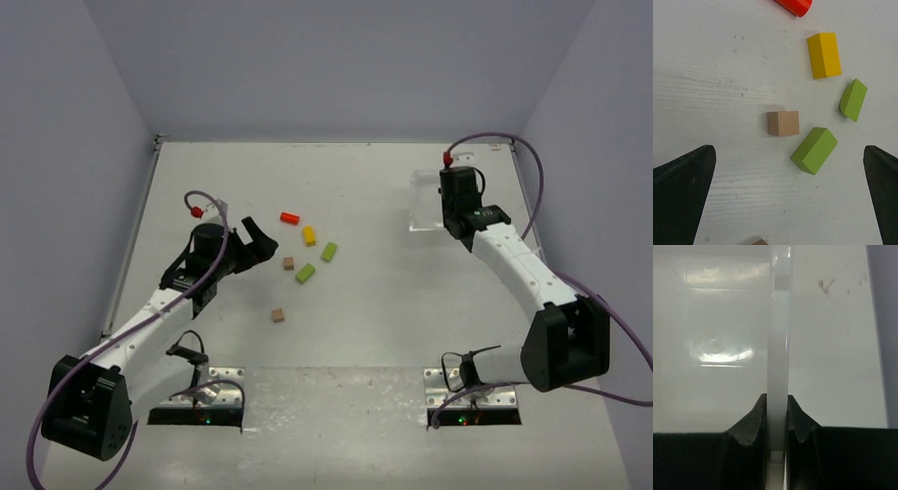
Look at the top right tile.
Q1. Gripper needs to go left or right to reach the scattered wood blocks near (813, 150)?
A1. right

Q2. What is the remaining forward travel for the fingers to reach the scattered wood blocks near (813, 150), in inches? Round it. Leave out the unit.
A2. 3

